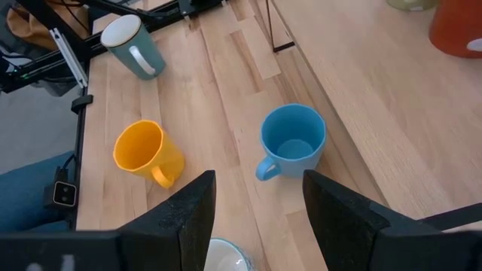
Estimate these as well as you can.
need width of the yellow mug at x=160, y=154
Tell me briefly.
In reality, the yellow mug at x=160, y=154 is 8.2 centimeters wide.
